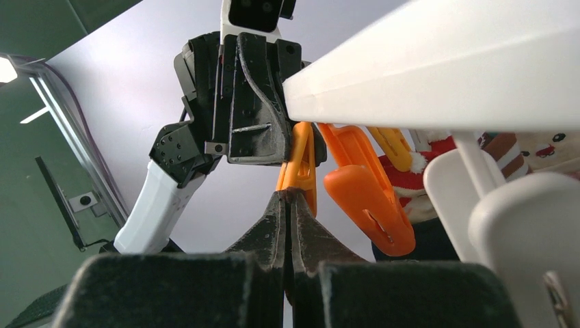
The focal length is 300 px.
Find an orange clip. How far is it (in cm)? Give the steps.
Location: (301, 160)
Opposite edges: (281, 169), (315, 169)
Apparent span = 315 - 281 = 34 px
True span ~ 1.9 cm
Depth = focal length * true span / apparent span = 300 * 1.9 / 34 = 16.8 cm
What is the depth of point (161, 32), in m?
0.700
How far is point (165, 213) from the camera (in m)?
0.392
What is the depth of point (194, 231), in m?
0.777
